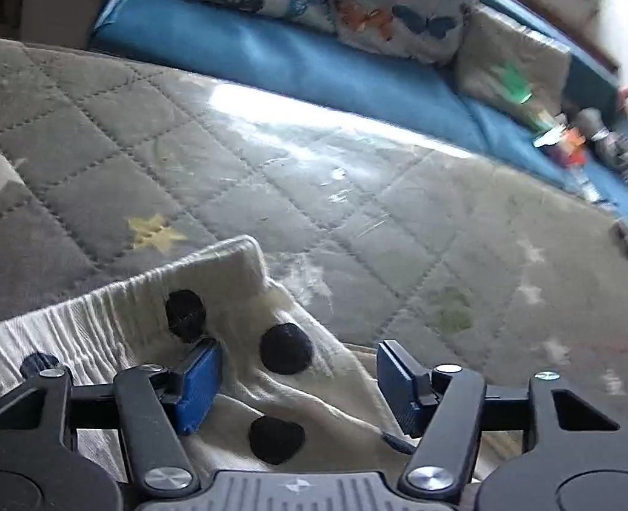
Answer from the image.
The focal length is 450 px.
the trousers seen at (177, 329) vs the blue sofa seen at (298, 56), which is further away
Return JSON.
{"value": "blue sofa"}
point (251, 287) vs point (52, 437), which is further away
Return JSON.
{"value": "point (251, 287)"}
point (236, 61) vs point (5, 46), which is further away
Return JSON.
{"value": "point (236, 61)"}
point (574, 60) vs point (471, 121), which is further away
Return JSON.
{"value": "point (574, 60)"}
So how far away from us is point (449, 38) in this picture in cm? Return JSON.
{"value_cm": 147.4}
